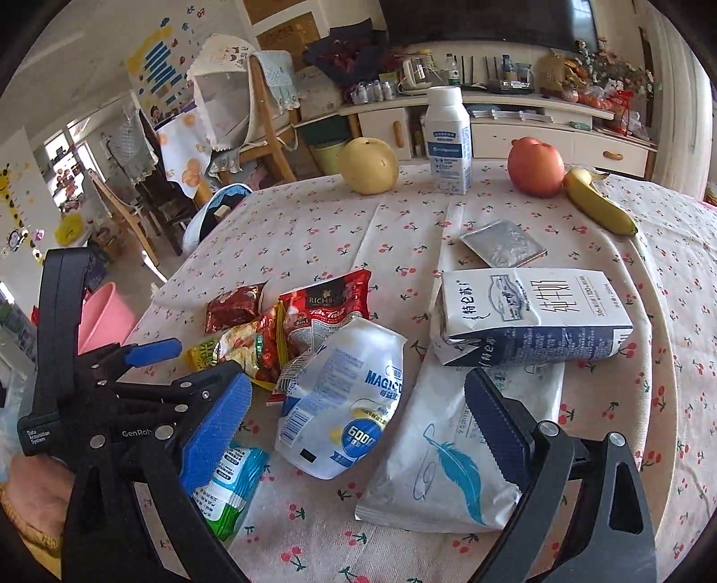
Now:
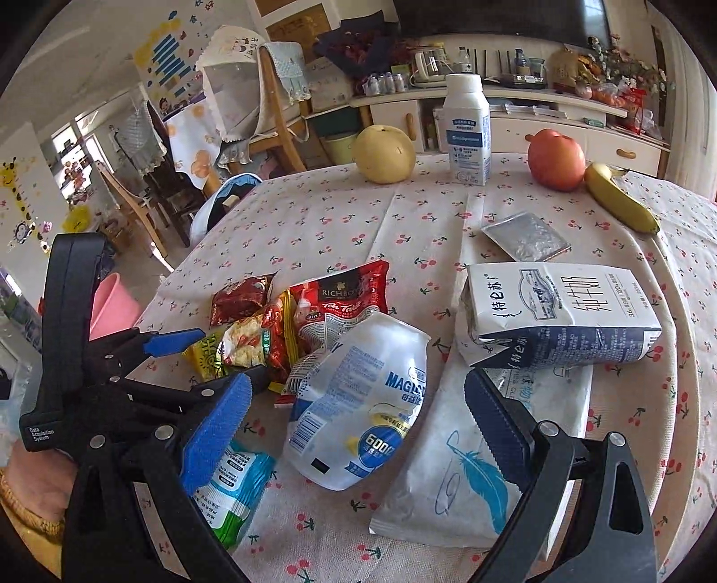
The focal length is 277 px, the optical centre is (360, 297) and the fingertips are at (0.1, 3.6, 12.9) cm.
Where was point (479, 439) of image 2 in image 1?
[453, 431]
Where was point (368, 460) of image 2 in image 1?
[351, 451]
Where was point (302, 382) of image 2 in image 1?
[291, 382]
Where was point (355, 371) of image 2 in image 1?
[338, 370]
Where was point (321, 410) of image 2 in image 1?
[308, 406]
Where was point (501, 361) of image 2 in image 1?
[472, 360]
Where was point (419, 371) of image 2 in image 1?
[396, 370]
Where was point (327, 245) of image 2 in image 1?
[314, 255]
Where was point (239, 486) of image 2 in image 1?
[236, 479]
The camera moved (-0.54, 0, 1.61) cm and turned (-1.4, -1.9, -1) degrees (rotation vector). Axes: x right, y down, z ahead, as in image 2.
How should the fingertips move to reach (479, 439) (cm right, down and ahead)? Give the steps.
Same point in image 1: (453, 431)
Lens distortion: too large to triangulate
Estimated depth ≈ 11.2 cm
Right of the camera ≈ 5.7 cm
Down from the camera ≈ 6.9 cm
From the fingertips = (right, down, depth) - fingertips = (5.7, 6.9, 11.2) - (0.1, 3.6, 12.9) = (5.6, 3.3, -1.7) cm
Between the fingers? no
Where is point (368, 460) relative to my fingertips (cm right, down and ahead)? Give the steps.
Same point in image 1: (351, 451)
Lens distortion: too large to triangulate
Estimated depth ≈ 10.9 cm
Right of the camera ≈ 0.4 cm
Down from the camera ≈ 7.4 cm
From the fingertips = (right, down, depth) - fingertips = (0.4, 7.4, 10.9) - (0.1, 3.6, 12.9) = (0.3, 3.8, -2.0) cm
Between the fingers? no
